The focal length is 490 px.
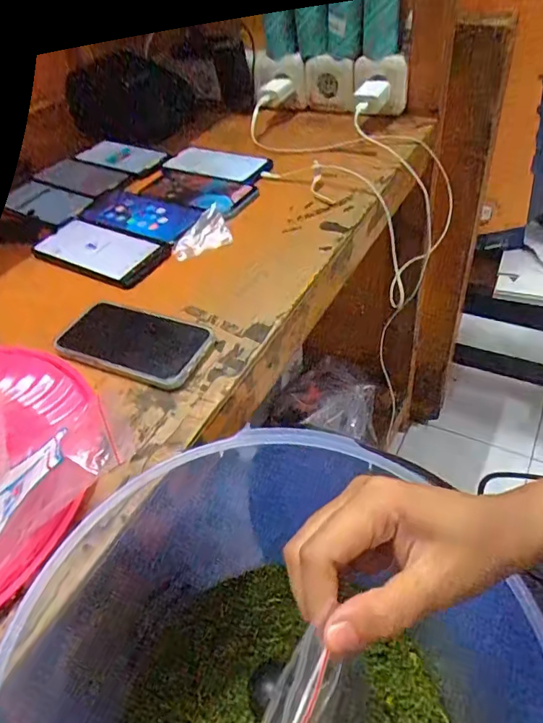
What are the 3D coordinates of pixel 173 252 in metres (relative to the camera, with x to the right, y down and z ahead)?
(-0.114, -0.127, 0.570)

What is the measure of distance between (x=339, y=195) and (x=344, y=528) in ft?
1.766

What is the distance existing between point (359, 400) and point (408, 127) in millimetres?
591

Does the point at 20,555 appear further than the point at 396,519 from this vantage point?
Yes

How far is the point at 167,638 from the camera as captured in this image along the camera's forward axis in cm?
41.8

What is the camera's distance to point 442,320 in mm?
1112

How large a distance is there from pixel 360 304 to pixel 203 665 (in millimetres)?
792

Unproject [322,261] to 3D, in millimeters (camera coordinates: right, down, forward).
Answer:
(55, -108, 530)

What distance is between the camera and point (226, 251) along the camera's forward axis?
56.4 cm

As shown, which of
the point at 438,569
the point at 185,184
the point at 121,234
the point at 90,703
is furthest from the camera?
the point at 185,184

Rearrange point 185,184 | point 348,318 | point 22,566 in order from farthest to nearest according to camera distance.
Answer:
point 348,318
point 185,184
point 22,566

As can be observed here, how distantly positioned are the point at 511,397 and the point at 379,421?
45.2 cm

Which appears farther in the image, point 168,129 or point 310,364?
point 310,364

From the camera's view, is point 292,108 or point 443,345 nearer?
point 292,108

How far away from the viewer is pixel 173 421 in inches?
15.60

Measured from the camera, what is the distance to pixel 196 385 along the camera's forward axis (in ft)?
1.378

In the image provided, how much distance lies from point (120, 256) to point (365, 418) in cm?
70.4

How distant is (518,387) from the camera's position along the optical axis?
50.96 inches

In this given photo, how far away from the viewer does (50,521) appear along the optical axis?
319 mm

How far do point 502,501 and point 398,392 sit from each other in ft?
3.198

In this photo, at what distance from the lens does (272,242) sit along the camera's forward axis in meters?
0.564

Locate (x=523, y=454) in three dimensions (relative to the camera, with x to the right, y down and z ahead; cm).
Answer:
(63.1, 23.2, 122.6)

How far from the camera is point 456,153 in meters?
0.827
